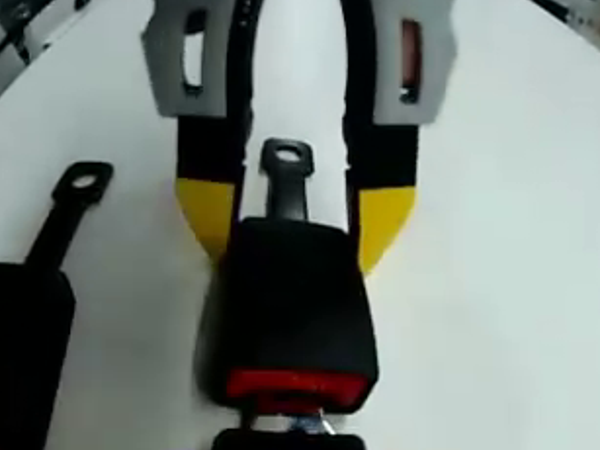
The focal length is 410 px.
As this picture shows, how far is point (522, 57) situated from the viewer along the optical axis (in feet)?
1.74

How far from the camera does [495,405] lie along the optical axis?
0.499 ft

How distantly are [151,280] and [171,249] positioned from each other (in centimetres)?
1.9

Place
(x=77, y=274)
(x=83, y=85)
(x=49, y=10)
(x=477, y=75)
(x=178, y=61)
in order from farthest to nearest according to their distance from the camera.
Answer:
(x=49, y=10), (x=477, y=75), (x=83, y=85), (x=77, y=274), (x=178, y=61)

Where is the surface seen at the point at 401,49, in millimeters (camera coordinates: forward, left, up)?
(121, -33, 56)

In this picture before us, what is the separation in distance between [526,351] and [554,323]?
32mm

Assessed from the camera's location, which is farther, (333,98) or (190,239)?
(333,98)

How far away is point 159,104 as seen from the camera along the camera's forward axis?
127 millimetres

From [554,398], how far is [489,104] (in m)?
0.28

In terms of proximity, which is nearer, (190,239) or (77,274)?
(77,274)

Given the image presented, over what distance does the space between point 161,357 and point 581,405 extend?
7.83 inches

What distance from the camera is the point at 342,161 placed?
0.24 meters

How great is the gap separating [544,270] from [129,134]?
259mm

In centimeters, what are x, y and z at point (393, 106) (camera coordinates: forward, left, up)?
(13.0, -3.1, 3.9)

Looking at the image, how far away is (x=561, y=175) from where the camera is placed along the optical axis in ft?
0.99

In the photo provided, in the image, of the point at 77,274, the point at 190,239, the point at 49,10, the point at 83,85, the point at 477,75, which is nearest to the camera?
the point at 77,274

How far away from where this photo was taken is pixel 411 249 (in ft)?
0.67

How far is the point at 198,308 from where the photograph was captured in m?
0.16

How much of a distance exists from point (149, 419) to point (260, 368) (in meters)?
0.05

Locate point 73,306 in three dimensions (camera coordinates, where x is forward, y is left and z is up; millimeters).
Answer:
(137, 85, -29)

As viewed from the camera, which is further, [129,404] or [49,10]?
[49,10]

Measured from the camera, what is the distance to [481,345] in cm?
17.2

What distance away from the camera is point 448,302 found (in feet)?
0.61
